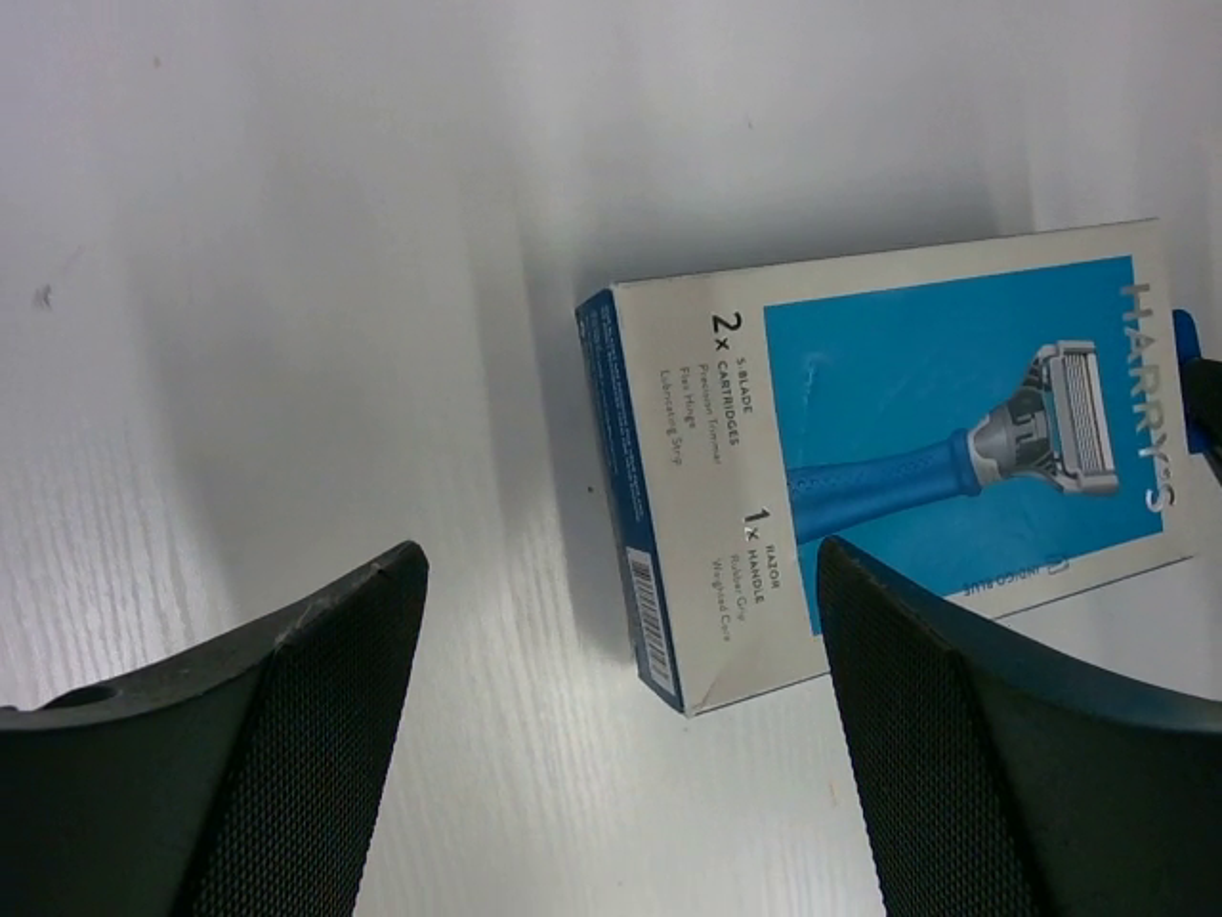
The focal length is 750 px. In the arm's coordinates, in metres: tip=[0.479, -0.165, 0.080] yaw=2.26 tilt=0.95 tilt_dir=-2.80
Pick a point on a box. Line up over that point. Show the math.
Box: at (961, 409)
Going straight down, the gripper lands at: (516, 526)
Offset right in the image ≈ 0.118 m
Offset up in the image ≈ 0.032 m
Image right, in the arm's axes = (cos(yaw), sin(yaw)) = (cos(2.26), sin(2.26)) = (-0.636, 0.772)
Image up, in the arm's axes = (-sin(yaw), cos(yaw)) = (-0.772, -0.636)
Move = offset right · image right + offset up · image up = 0.118 · (-0.636, 0.772) + 0.032 · (-0.772, -0.636) = (-0.100, 0.071) m
Target = tip + move = (0.479, -0.165) + (-0.100, 0.071) = (0.379, -0.094) m
Distance to move = √((-0.100)² + 0.071²) = 0.123 m
Already lined up (within 0.02 m)? 0.123 ≥ 0.02, so no
